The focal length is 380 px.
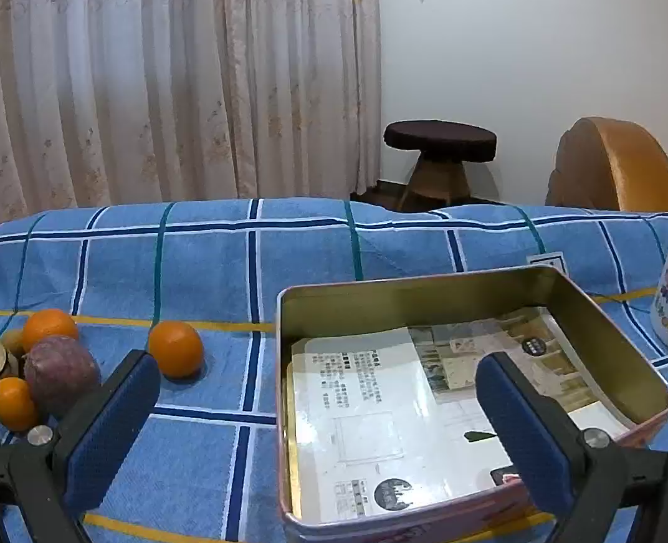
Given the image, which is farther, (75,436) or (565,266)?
(565,266)

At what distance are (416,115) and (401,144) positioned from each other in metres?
0.622

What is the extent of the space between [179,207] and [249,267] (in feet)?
0.303

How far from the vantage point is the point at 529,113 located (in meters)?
2.009

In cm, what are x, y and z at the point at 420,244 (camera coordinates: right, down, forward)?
(6.5, -2.0, 28.4)

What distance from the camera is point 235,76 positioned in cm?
127.0

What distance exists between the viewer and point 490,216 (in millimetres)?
303

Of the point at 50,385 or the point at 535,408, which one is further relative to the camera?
the point at 50,385

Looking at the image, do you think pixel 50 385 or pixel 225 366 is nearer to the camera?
pixel 50 385

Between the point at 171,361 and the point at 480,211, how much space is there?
0.267 m

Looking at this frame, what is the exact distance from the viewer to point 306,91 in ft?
5.676

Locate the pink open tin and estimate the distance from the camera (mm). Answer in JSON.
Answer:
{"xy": [468, 407], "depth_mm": 206}

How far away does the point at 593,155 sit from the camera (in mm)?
1097

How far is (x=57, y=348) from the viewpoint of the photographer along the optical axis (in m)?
0.177

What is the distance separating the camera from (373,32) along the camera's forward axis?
2031mm

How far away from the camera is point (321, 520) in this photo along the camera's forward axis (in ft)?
0.494

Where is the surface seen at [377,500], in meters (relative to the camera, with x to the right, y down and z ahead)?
(0.022, 0.110, 0.159)

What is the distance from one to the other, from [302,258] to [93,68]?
105.8cm
